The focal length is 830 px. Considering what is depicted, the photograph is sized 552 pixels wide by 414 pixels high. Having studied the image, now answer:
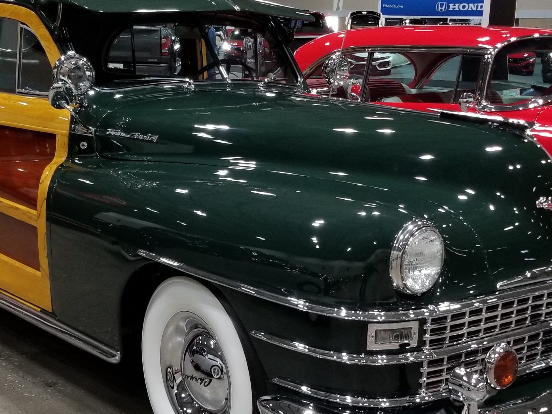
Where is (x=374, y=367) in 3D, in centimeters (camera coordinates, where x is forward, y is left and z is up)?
(227, -27, -44)

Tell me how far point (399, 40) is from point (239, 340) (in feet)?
11.7

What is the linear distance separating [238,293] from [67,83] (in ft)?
4.16

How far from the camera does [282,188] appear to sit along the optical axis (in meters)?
2.61

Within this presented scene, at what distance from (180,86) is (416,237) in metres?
1.58

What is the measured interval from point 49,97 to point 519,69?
3.11 meters

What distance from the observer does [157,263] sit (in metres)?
2.77

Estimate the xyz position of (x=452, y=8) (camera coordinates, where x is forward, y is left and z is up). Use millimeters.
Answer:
(11966, -2502, 2814)

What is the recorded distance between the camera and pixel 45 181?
3237mm

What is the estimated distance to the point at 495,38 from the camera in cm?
509

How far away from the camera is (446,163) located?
2.68 metres

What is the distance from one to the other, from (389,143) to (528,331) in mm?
755

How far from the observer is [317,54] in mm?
6504

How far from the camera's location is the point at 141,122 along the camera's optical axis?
312 cm

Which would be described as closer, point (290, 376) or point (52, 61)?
point (290, 376)

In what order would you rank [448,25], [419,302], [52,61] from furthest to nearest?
[448,25] → [52,61] → [419,302]

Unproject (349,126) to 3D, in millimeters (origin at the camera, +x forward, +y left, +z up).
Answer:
(2911, -256, 278)

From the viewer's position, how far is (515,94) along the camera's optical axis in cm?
514

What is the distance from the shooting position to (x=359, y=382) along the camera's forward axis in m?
2.29

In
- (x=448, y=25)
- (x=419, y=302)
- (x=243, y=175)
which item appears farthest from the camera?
(x=448, y=25)

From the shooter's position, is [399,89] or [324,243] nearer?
[324,243]

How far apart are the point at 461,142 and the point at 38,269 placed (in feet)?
5.79

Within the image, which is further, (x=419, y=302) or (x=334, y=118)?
(x=334, y=118)
